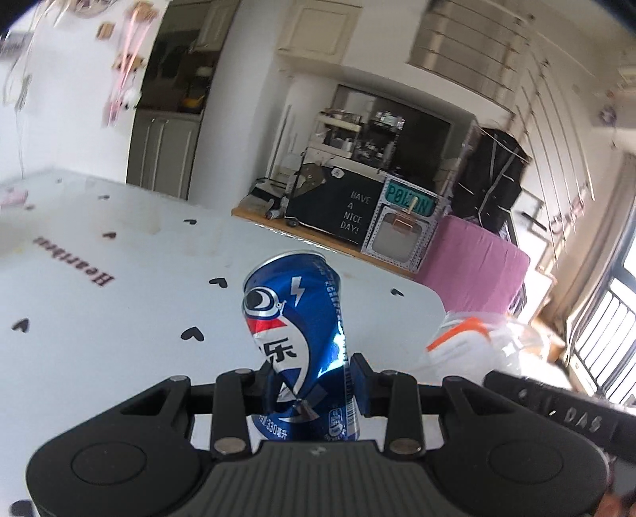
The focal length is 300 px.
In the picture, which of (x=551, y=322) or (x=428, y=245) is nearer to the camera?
(x=428, y=245)

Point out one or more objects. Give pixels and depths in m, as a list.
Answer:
- white table (119, 318): 0.265 m
- dented blue Pepsi can (296, 318): 0.129 m

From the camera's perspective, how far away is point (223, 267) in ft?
1.381

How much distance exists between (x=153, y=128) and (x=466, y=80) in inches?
94.18

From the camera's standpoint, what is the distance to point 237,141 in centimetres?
186.5

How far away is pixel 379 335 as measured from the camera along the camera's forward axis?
15.34 inches

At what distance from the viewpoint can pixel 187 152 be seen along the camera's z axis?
1.990 m

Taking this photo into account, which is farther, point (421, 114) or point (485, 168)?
point (421, 114)

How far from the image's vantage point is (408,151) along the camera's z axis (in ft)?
6.665

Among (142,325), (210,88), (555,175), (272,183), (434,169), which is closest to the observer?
(142,325)

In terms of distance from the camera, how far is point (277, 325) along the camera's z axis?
0.128 metres

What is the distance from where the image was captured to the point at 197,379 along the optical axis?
239mm

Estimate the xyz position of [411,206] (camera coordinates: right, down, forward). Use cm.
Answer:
(62.2, -54.3, 182.9)

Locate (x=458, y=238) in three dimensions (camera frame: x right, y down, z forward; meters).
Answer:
(0.876, -0.320, 1.671)

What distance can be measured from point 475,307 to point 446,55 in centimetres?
173.6

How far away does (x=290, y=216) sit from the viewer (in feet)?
7.034

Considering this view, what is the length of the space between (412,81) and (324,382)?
195.8 cm

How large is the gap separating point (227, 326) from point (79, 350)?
167mm
